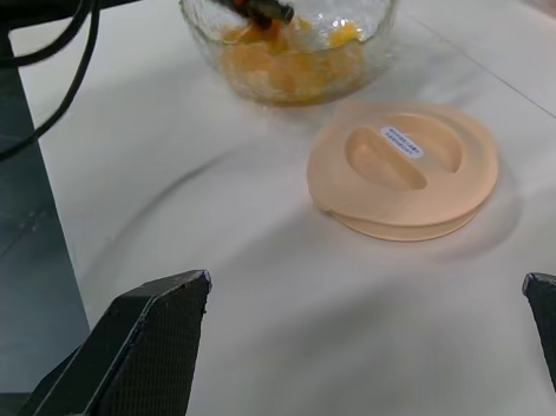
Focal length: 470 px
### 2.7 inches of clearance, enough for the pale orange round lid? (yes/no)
No.

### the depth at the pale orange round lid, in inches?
12.3 inches.

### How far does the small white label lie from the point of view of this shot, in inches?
12.8 inches.

